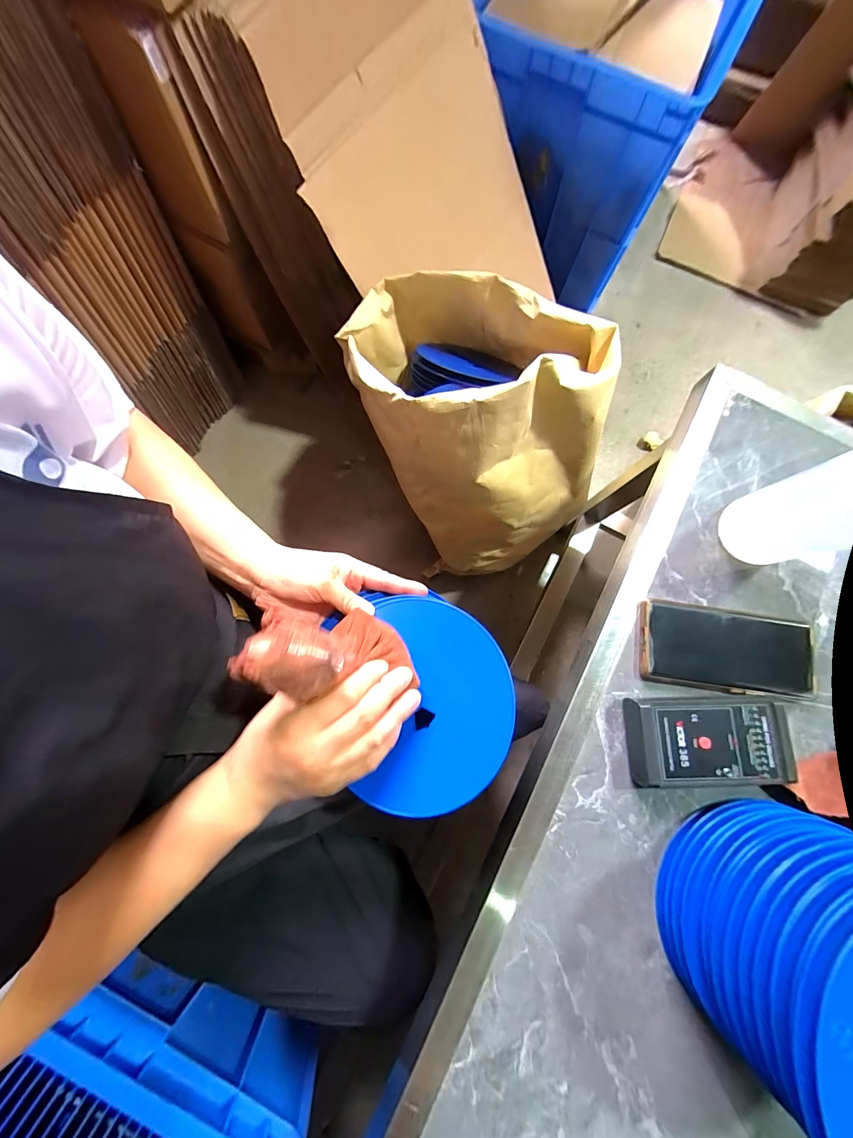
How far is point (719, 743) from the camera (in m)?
0.314
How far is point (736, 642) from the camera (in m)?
0.348
